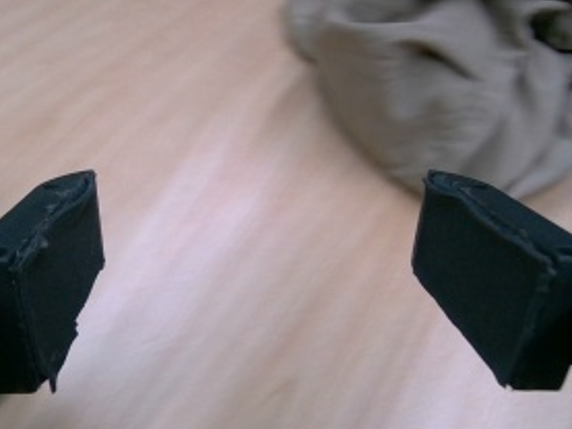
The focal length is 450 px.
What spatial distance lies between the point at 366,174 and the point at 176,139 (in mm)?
129

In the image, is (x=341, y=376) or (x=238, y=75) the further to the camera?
(x=238, y=75)

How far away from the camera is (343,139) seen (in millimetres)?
310

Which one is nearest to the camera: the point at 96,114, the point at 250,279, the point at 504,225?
the point at 504,225

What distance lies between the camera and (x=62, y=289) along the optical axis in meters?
0.082

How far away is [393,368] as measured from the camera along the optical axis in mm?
216

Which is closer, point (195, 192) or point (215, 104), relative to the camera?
point (195, 192)

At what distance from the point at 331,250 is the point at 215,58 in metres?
0.204

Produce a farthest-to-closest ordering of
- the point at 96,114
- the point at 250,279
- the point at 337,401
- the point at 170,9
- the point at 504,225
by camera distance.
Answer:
the point at 170,9, the point at 96,114, the point at 250,279, the point at 337,401, the point at 504,225

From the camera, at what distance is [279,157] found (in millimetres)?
297

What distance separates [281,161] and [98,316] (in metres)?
0.148

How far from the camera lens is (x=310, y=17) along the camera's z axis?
0.394 meters

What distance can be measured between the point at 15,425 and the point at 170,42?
0.313 meters

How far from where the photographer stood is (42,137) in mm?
302

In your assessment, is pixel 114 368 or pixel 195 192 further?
pixel 195 192

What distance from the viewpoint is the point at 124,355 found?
0.209 metres

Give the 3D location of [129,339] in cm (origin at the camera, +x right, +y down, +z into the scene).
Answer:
(-7.8, 6.2, 21.5)

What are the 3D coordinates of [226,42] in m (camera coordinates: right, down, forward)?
(-0.052, -0.149, 0.381)

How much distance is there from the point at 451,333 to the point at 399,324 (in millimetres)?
24

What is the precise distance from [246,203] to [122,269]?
0.271 ft

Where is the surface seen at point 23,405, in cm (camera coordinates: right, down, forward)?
(-12.0, 8.8, 19.2)

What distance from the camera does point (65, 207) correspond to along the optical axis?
0.276ft

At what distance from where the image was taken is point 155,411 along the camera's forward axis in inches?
7.68
